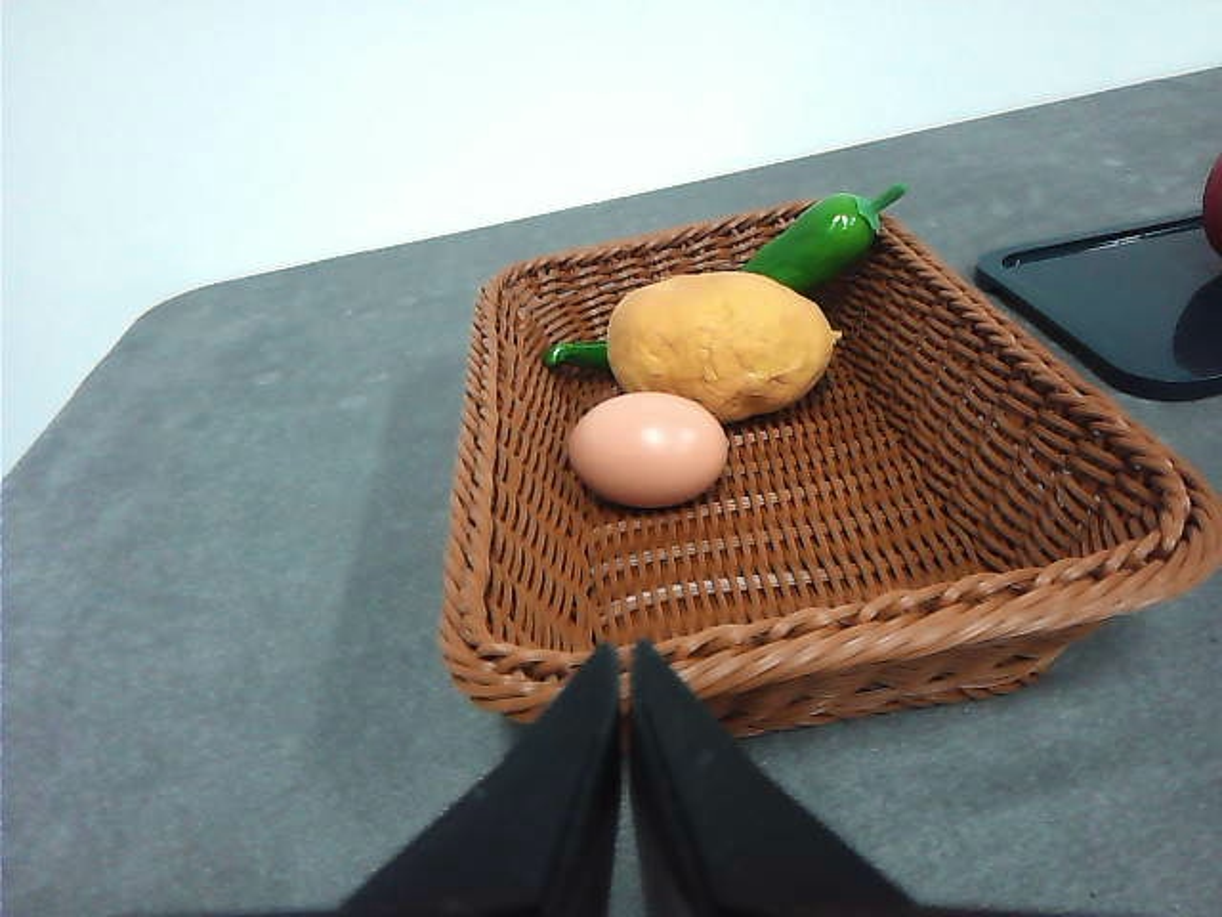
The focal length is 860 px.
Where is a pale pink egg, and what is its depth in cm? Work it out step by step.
Location: (650, 447)
Endpoints: (569, 439), (724, 461)
Apparent span = √((724 − 569)² + (461 − 439)²) = 157 px
Physical span ≈ 5.8 cm
Depth = focal length × physical span ÷ apparent span = 860 × 5.8 ÷ 157 = 31.8 cm
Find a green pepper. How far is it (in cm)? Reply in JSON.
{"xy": [820, 239], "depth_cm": 38.6}
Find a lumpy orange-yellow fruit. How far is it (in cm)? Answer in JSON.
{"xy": [722, 344], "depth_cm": 33.9}
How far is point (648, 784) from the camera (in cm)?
10.1
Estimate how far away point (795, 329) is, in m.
0.343
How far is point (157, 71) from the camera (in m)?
0.614
